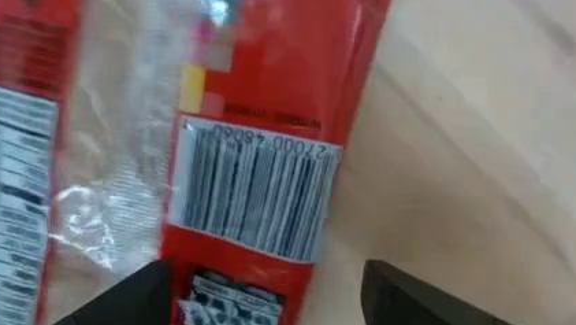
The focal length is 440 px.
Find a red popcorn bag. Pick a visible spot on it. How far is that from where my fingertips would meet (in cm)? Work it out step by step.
Where the fingertips would meet: at (266, 278), depth: about 10.9 cm
Red popcorn bag: at (294, 8), depth: about 9.0 cm
Ahead = object depth - fingertip depth = 9.0 - 10.9 = -1.9 cm
Right of the fingertips: about 0.4 cm
Down from the fingertips: about -5.8 cm
Total distance = sqrt(ahead^2 + right^2 + down^2) = sqrt((-1.9)^2 + 0.4^2 + (-5.8)^2) = 6.1 cm
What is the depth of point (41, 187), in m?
0.112
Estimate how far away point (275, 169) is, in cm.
9.5
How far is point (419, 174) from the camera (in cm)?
10.7
